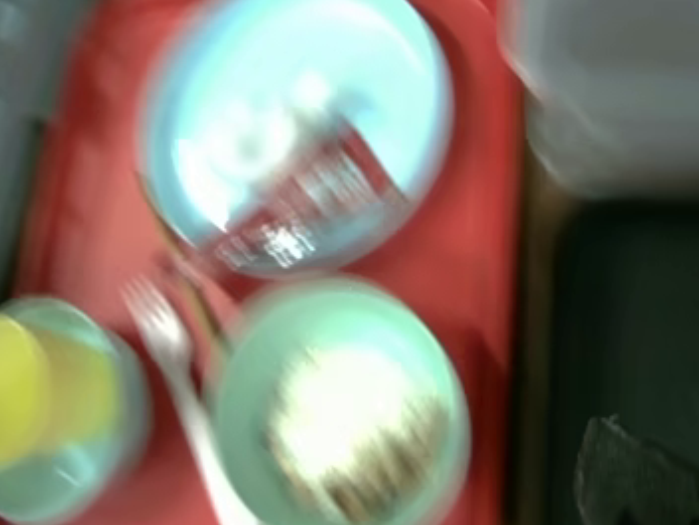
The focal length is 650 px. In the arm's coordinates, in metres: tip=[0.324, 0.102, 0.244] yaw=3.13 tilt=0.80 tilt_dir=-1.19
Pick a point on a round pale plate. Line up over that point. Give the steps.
Round pale plate: at (306, 20)
Spot straight below the gripper: (446, 419)
Gap right in the image ~ -0.069 m
Gap up in the image ~ 0.230 m
Image right, in the arm's axes = (cos(yaw), sin(yaw)) = (cos(3.13), sin(3.13)) = (-1.000, 0.012)
Image up, in the arm's axes = (-sin(yaw), cos(yaw)) = (-0.012, -1.000)
Move = gap right * image right + gap up * image up = -0.069 * (-1.000, 0.012) + 0.230 * (-0.012, -1.000) = (0.066, -0.231) m
New position = tip + move = (0.324, 0.102) + (0.066, -0.231) = (0.390, -0.129) m
Distance to move = sqrt(0.066**2 + (-0.231)**2) = 0.240 m
Lined up to begin with (within 0.02 m)? 0.240 >= 0.02, so no
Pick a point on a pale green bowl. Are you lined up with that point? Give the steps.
Pale green bowl: at (328, 311)
Spot straight below the gripper: (446, 419)
Gap right in the image ~ -0.053 m
Gap up in the image ~ 0.050 m
Image right, in the arm's axes = (cos(yaw), sin(yaw)) = (cos(3.13), sin(3.13)) = (-1.000, 0.012)
Image up, in the arm's axes = (-sin(yaw), cos(yaw)) = (-0.012, -1.000)
Move = gap right * image right + gap up * image up = -0.053 * (-1.000, 0.012) + 0.050 * (-0.012, -1.000) = (0.052, -0.051) m
New position = tip + move = (0.324, 0.102) + (0.052, -0.051) = (0.376, 0.051) m
Distance to move = sqrt(0.052**2 + (-0.051)**2) = 0.073 m
Lined up (within 0.02 m)? 0.073 >= 0.02, so no
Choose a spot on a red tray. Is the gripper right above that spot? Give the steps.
Red tray: at (443, 267)
Spot straight below the gripper: (446, 419)
Gap right in the image ~ 0.001 m
Gap up in the image ~ 0.075 m
Image right, in the arm's axes = (cos(yaw), sin(yaw)) = (cos(3.13), sin(3.13)) = (-1.000, 0.012)
Image up, in the arm's axes = (-sin(yaw), cos(yaw)) = (-0.012, -1.000)
Move = gap right * image right + gap up * image up = 0.001 * (-1.000, 0.012) + 0.075 * (-0.012, -1.000) = (-0.002, -0.075) m
New position = tip + move = (0.324, 0.102) + (-0.002, -0.075) = (0.322, 0.027) m
Distance to move = sqrt((-0.002)**2 + (-0.075)**2) = 0.075 m
Lined up (within 0.02 m)? 0.075 >= 0.02, so no
